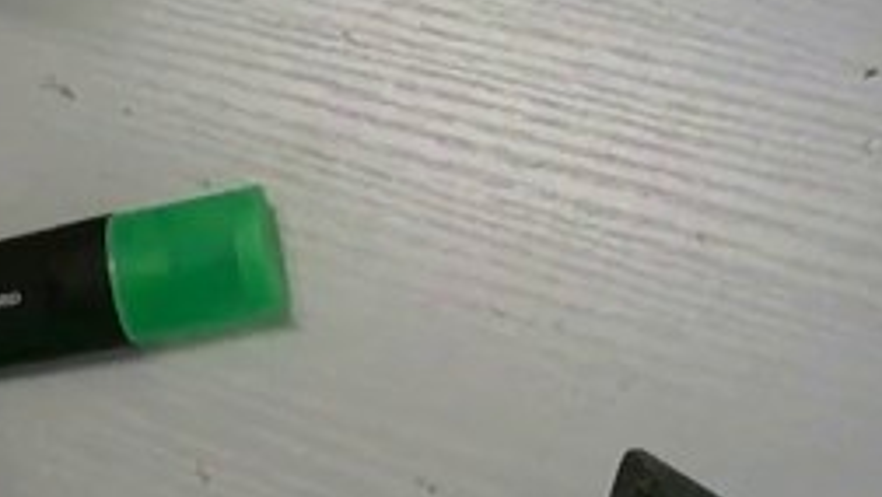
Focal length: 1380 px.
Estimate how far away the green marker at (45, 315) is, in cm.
28.5
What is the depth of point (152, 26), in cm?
29.2
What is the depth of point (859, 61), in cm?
26.1
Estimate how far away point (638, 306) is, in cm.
26.7
